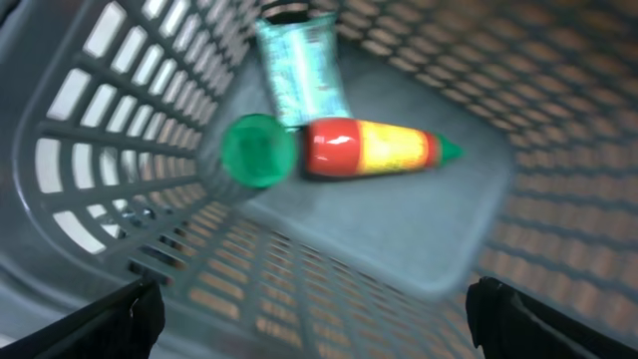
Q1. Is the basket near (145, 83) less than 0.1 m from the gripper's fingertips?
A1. No.

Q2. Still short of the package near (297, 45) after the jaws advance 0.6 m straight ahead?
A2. No.

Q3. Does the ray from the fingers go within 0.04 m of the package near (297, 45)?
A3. No.

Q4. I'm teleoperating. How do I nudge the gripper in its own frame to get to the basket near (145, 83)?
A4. Left 0.111 m / up 0.038 m / forward 0.142 m.

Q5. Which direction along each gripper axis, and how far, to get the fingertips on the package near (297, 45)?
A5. Left 0.023 m / up 0.051 m / forward 0.291 m.

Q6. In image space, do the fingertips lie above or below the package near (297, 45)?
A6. Below.

